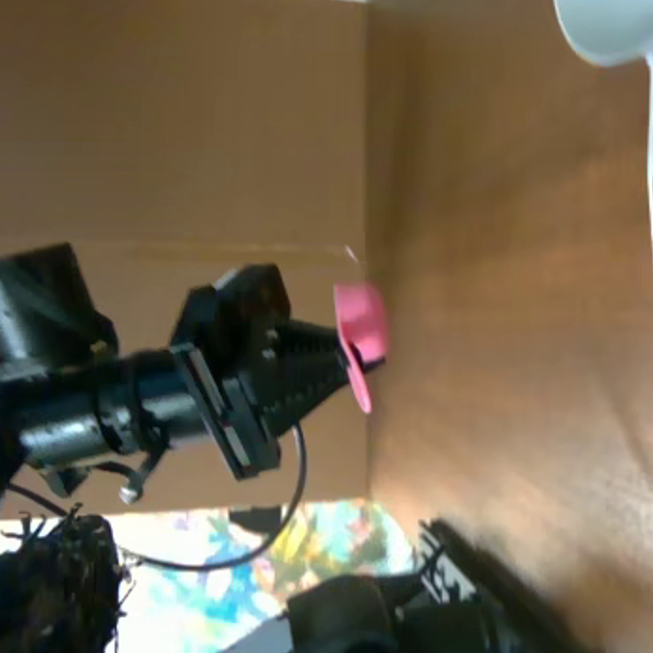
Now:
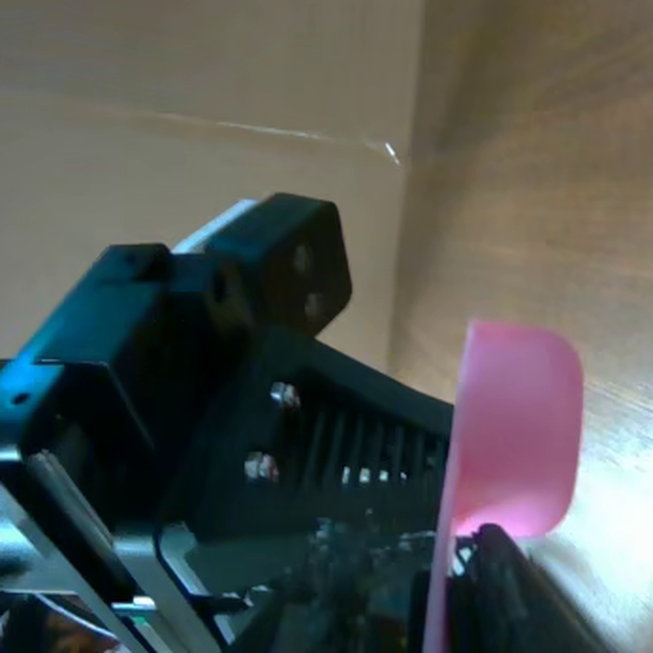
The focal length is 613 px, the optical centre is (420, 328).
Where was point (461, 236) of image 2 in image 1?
[409, 313]
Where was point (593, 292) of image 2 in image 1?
[490, 337]
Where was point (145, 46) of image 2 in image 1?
[145, 194]
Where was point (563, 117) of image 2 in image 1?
[460, 219]
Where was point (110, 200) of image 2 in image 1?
[123, 318]
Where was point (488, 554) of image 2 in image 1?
on the gripper
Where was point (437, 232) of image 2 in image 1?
[392, 313]
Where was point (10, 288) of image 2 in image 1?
hidden
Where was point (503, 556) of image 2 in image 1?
on the gripper
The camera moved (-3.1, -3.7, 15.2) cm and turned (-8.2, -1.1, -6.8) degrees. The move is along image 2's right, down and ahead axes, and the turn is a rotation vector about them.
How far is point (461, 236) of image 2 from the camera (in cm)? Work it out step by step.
Same point in image 1: (409, 313)
Lens distortion: small
With the camera's turn undone = (409, 313) rotated by (8.2, 1.1, 6.8) degrees = (428, 224)
Disparity in x = 428 − 461 = -33 px
Pixels from centre = 428 − 420 = 8 px
Depth = (focal length × move right − pixels from centre × move ahead) ÷ disparity = (613 × (-3.1) − 8 × 15.2) ÷ (-33) = (-1900.3 − 121.6) ÷ (-33) = -2021.9 ÷ (-33) = 61.3 cm
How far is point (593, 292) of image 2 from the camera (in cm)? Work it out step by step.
Same point in image 1: (490, 337)
Lens distortion: small
With the camera's turn undone = (490, 337) rotated by (8.2, 1.1, 6.8) degrees = (506, 258)
Disparity in x = 506 − 593 = -87 px
Pixels from centre = 506 − 420 = 86 px
Depth = (focal length × move right − pixels from centre × move ahead) ÷ disparity = (613 × (-3.1) − 86 × 15.2) ÷ (-87) = (-1900.3 − 1307.2) ÷ (-87) = -3207.5 ÷ (-87) = 36.9 cm
